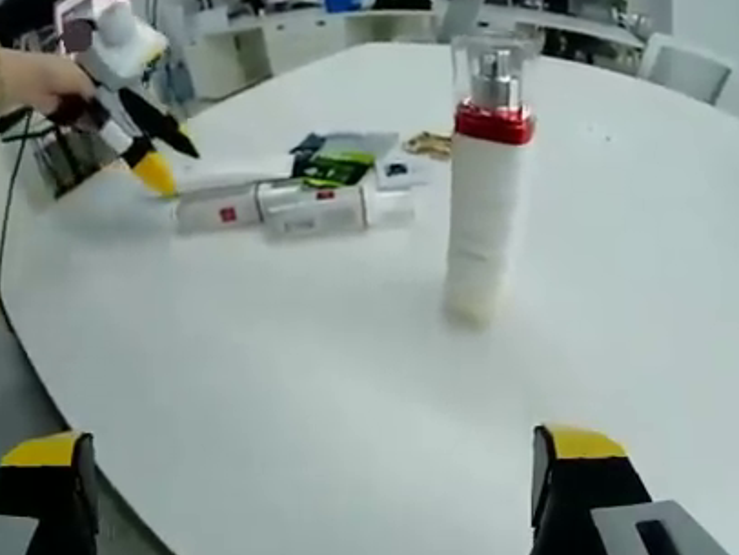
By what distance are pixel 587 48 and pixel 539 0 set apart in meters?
1.122

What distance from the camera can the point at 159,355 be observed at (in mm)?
235

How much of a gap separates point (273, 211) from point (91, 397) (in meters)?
0.205

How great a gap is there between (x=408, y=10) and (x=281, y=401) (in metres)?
2.624

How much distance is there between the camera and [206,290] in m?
0.282

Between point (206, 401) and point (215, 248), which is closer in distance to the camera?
point (206, 401)

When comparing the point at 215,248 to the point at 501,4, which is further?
the point at 501,4

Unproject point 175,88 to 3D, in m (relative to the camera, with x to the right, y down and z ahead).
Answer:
(-2.020, -2.052, 3.396)

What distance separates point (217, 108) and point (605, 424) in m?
0.789

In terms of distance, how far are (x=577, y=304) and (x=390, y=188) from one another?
0.205 m

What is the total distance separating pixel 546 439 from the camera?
0.312 feet

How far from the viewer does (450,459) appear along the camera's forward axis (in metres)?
0.176

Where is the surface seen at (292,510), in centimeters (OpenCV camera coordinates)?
(-3.3, 11.4, 16.0)

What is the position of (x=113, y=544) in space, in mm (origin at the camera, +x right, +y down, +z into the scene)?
(-136, 156, 142)

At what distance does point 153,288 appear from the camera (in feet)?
0.942

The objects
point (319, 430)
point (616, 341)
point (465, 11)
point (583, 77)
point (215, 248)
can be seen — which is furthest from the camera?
point (465, 11)

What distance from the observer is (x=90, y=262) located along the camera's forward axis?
32.5 centimetres

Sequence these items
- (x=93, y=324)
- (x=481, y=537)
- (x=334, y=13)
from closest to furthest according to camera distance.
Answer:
(x=481, y=537) → (x=93, y=324) → (x=334, y=13)

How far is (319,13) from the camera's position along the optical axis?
2.336m

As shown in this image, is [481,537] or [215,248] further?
[215,248]

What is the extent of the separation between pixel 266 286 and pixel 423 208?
0.505ft

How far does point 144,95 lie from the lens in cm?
33.6

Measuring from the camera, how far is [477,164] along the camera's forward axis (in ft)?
0.564
